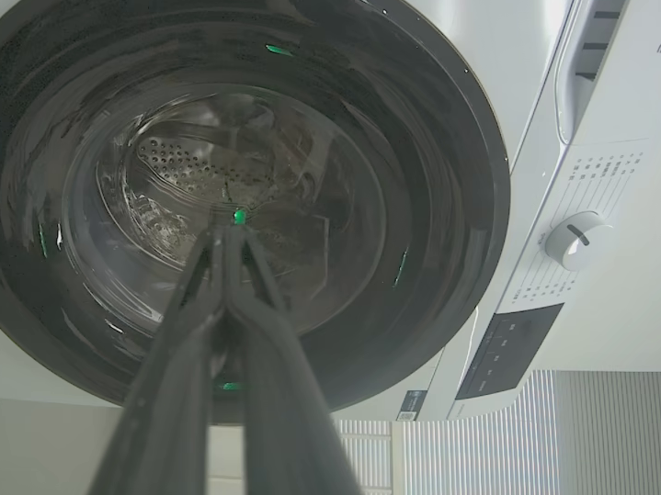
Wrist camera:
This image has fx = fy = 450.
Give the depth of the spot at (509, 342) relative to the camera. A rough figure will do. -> It's roughly 599 mm from the lens.
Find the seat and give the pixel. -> This photo doesn't show any seat.
